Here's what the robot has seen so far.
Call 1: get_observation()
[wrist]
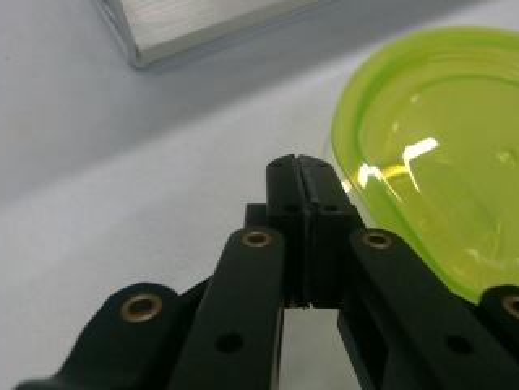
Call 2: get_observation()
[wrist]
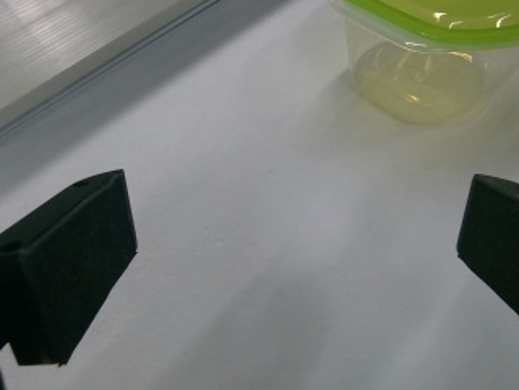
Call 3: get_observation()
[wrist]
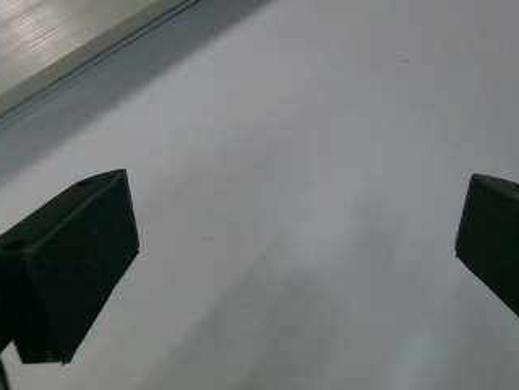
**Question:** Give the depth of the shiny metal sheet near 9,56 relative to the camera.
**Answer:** 21.2 cm

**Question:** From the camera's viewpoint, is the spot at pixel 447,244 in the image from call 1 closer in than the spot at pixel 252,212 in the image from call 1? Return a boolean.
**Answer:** false

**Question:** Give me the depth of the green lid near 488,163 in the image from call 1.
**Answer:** 16.7 cm

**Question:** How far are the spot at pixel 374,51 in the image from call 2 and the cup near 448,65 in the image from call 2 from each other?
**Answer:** 4.4 cm

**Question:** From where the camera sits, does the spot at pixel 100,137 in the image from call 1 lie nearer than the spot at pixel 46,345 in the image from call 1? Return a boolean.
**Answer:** false

